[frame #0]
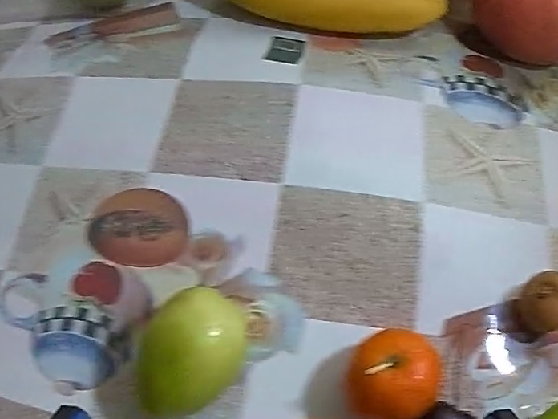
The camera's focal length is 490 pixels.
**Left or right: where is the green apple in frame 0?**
left

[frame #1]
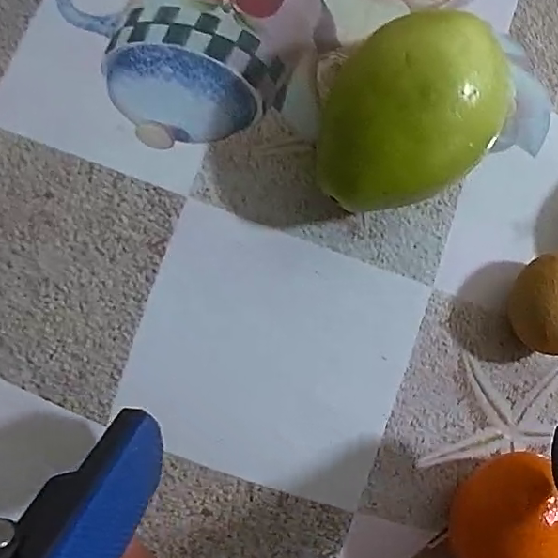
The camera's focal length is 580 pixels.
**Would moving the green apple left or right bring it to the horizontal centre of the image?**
left

